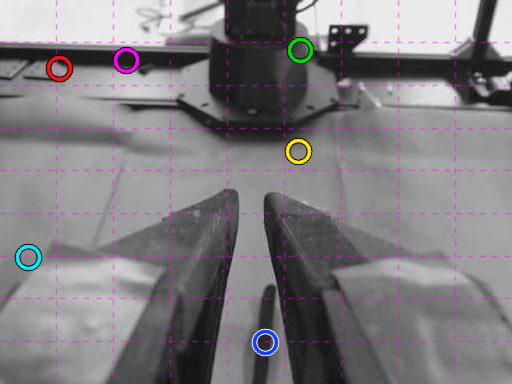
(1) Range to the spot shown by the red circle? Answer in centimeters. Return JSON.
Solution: {"value_cm": 81.4}
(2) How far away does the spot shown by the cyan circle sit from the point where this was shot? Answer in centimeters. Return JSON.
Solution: {"value_cm": 50.8}
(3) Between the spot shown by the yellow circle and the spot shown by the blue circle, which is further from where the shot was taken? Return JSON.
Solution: {"value": "spot shown by the yellow circle"}
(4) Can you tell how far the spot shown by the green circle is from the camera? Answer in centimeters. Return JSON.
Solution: {"value_cm": 68.6}
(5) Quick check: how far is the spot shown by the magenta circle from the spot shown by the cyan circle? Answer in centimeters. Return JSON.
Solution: {"value_cm": 39.8}
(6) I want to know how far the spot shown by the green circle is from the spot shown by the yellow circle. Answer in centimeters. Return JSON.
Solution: {"value_cm": 11.2}
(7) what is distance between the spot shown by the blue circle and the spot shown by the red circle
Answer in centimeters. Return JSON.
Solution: {"value_cm": 52.2}
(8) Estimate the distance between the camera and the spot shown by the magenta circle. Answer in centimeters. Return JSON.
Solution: {"value_cm": 83.7}
